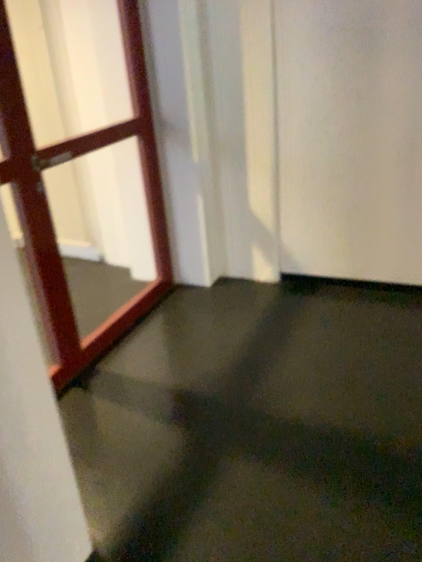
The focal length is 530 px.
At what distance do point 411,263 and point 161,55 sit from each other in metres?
1.80

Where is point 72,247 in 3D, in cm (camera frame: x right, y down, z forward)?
(-102, -24, 393)

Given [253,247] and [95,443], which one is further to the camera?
[253,247]

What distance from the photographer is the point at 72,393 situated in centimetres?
252

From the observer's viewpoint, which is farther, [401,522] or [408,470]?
[408,470]

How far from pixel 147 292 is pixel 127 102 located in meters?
1.12

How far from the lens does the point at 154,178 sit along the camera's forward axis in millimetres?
3165

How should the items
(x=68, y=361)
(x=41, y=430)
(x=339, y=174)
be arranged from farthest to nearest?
(x=339, y=174) > (x=68, y=361) > (x=41, y=430)

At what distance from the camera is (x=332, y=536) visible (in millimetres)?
1725

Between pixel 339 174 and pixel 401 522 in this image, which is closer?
pixel 401 522

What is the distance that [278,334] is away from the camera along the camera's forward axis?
2.89 metres

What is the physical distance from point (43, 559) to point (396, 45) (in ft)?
8.53

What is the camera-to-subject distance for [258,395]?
242 centimetres

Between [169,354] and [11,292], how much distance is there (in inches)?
60.8

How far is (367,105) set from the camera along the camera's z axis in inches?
108

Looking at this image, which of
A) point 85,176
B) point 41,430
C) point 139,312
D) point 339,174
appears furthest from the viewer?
point 85,176

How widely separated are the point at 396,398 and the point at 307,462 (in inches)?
21.9

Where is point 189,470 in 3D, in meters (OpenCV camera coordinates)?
(-0.08, 0.72, 2.04)

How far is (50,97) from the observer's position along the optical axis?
3487 mm

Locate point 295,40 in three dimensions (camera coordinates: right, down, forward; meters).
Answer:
(0.44, -1.25, 2.75)

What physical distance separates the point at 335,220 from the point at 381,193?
31 cm

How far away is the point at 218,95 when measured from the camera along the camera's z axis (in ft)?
9.95

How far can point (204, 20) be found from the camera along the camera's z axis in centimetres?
288
